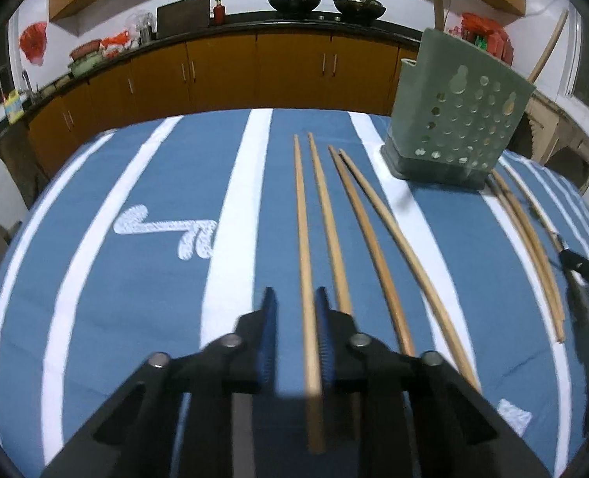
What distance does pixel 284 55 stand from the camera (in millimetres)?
968

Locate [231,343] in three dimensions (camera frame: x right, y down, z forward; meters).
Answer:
(-0.022, 0.036, 0.075)

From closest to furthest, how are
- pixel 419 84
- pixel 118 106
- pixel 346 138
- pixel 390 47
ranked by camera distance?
pixel 419 84
pixel 346 138
pixel 390 47
pixel 118 106

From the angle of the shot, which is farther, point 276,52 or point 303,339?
point 276,52

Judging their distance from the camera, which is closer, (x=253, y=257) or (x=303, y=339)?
(x=303, y=339)

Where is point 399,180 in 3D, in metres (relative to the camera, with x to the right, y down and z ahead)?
(0.099, -0.055, 0.205)

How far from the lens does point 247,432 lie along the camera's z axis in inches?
3.33

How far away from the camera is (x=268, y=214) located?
6.73 inches

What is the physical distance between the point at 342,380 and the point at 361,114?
328mm

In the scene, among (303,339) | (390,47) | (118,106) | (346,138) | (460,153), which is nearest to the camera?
(303,339)

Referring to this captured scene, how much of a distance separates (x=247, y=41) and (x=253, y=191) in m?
1.212

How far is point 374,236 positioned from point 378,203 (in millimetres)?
34

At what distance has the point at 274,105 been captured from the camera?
1.209m

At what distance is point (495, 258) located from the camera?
150 millimetres

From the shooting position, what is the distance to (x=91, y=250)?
0.143 m

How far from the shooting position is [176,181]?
0.639ft

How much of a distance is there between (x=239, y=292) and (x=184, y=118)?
0.280 meters

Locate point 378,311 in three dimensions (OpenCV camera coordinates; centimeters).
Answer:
(4.8, 4.1, 12.7)

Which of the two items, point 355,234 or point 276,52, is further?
point 276,52

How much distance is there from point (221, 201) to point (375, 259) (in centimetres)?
12.1

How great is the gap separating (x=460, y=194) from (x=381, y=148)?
0.324ft

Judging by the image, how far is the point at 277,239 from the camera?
157mm

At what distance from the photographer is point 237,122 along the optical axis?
0.266 meters
